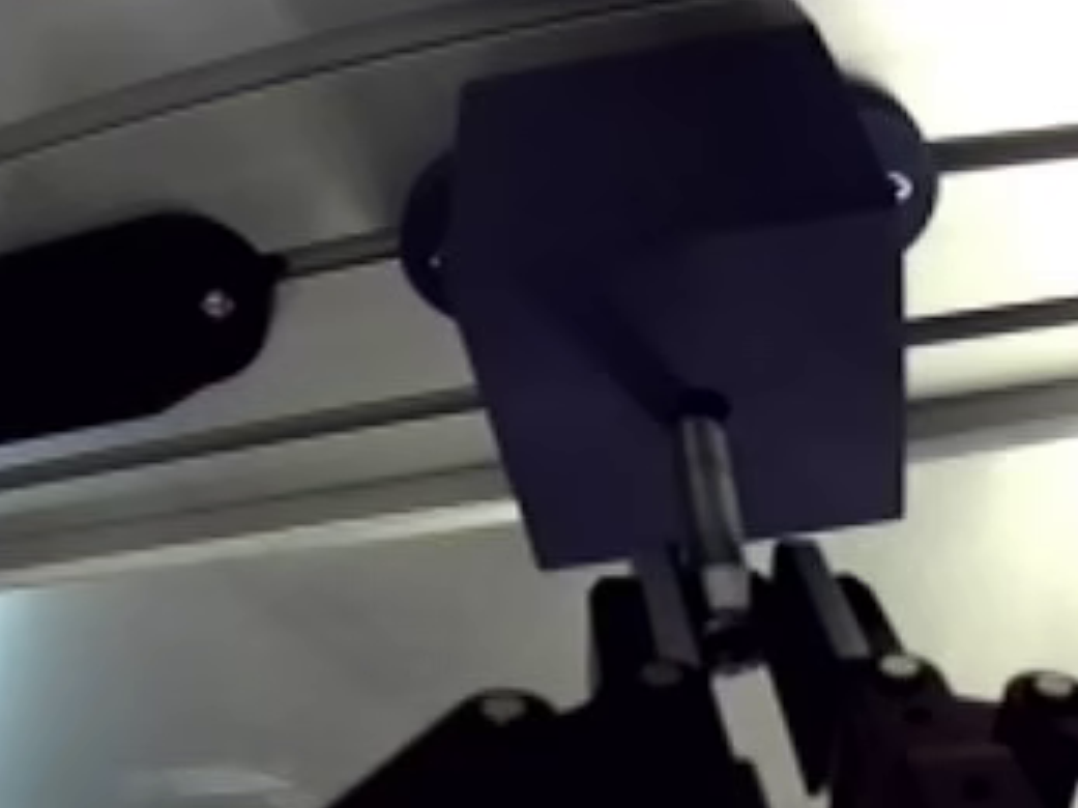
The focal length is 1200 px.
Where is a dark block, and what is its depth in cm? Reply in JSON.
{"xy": [672, 250], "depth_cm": 18.6}
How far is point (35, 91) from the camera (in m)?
0.238
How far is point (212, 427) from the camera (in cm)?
30.8
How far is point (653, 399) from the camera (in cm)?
20.7
